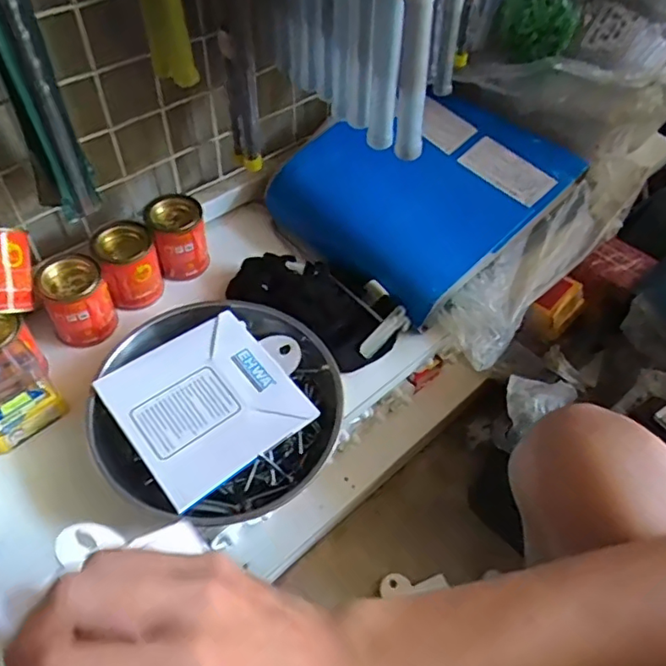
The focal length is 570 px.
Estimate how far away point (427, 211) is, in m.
0.58
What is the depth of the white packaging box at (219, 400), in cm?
46.0
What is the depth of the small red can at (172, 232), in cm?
56.1
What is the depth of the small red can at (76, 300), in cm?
50.4
